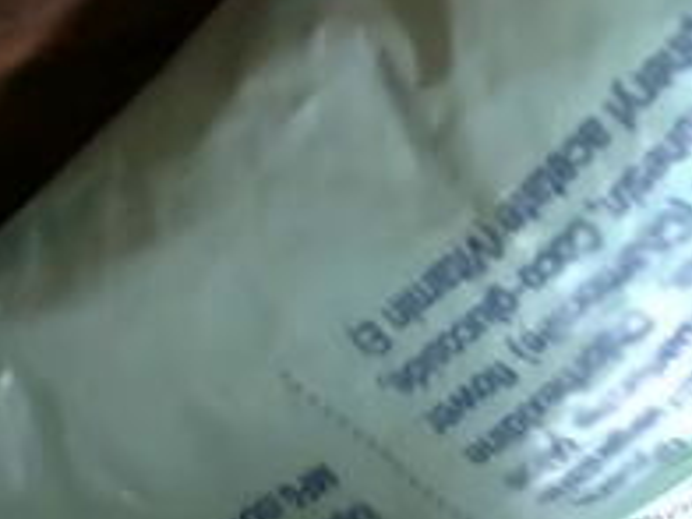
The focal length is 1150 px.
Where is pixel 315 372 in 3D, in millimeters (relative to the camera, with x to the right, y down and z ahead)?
(-1, 5, 52)

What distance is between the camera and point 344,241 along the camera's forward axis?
5.0 cm

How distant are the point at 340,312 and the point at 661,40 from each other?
0.018m

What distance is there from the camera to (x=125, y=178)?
53 millimetres

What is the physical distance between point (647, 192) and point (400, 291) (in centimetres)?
1.1

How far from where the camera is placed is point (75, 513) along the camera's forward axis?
55 millimetres

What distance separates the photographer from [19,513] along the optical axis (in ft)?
0.180

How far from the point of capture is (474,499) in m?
0.056

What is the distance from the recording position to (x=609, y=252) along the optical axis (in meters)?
0.050

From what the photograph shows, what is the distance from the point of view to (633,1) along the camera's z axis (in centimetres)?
4.7

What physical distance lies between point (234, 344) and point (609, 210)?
0.68 inches

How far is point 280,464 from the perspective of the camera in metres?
0.054

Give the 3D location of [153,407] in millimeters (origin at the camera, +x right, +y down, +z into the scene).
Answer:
(-9, 7, 53)

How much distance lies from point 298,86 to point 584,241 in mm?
14

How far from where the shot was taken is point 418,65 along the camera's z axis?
1.93 inches

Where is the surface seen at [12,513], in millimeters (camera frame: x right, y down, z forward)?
(-16, 12, 55)

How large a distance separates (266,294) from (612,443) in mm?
18
